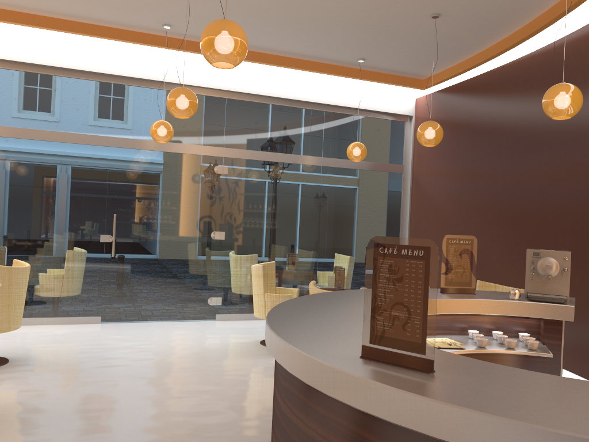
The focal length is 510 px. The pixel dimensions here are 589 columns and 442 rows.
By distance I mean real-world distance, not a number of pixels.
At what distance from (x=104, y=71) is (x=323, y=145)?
3465 millimetres

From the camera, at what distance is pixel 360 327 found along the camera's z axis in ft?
7.37

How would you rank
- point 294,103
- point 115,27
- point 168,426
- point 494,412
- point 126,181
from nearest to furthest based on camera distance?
1. point 494,412
2. point 168,426
3. point 115,27
4. point 126,181
5. point 294,103

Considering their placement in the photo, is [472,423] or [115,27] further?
[115,27]

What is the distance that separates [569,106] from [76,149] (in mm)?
6005

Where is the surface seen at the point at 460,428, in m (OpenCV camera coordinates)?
(0.42, 0.52, 1.29)

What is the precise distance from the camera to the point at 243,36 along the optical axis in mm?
3094

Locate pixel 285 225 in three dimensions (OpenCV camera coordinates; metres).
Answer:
(-0.14, 0.07, 8.15)

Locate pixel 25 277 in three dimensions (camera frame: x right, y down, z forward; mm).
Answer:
(-2699, 563, 5121)

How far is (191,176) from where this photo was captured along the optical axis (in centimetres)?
762

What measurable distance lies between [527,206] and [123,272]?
549cm

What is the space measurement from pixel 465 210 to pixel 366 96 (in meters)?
2.55

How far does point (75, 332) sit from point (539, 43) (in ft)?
22.5

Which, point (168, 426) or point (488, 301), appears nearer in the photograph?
point (488, 301)

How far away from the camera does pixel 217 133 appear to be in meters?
7.74

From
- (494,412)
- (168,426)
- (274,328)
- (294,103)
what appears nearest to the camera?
(494,412)

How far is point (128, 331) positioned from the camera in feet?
22.3

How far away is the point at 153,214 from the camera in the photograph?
7.43 m

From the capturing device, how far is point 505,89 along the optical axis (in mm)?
6779

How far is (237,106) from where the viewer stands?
25.7 ft

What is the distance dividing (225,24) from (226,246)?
5059 millimetres

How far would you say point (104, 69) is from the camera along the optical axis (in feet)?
23.3

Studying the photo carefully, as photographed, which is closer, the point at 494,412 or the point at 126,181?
the point at 494,412
